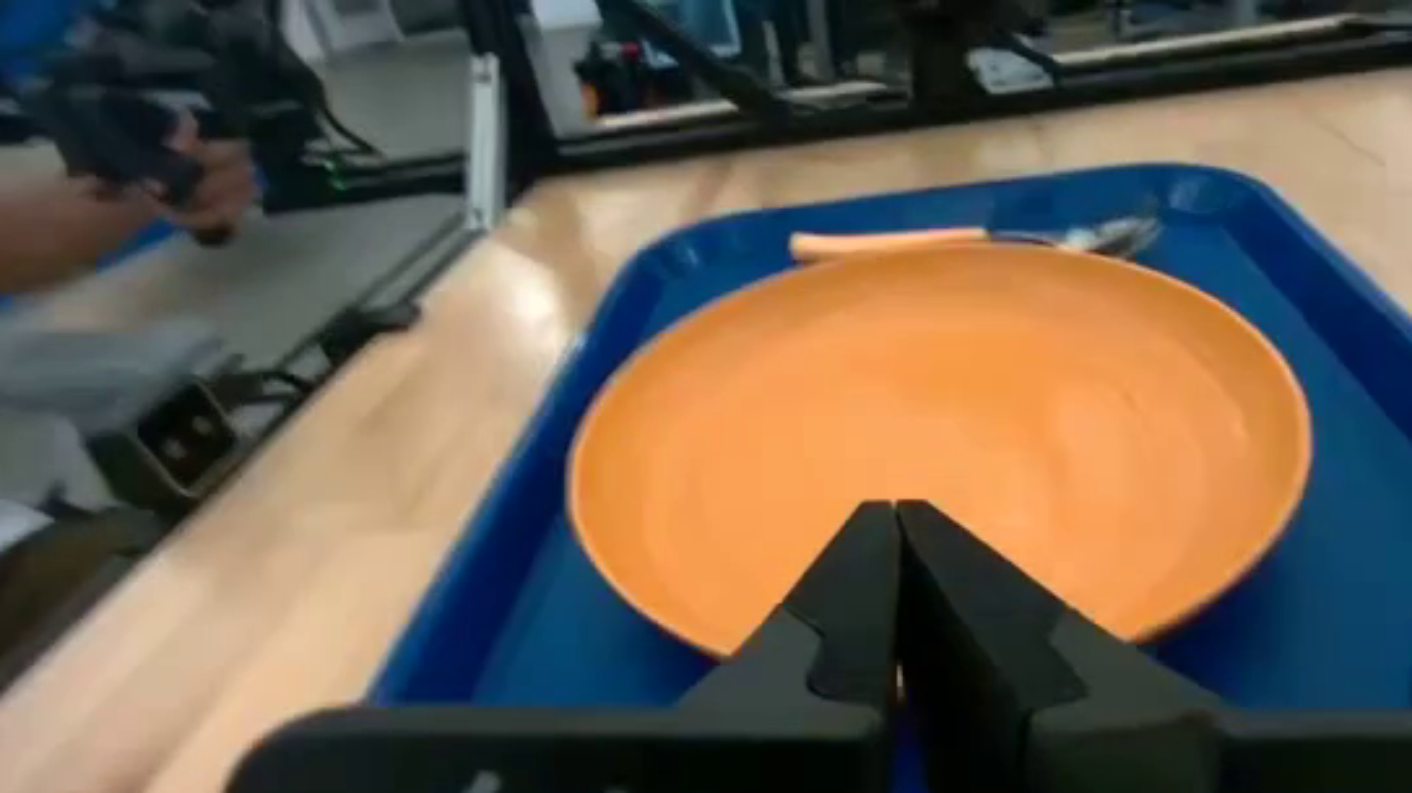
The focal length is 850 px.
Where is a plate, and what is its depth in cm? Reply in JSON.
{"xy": [1020, 383], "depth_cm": 33.2}
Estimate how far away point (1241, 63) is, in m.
0.627
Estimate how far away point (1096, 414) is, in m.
0.305
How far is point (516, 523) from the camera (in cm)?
30.4
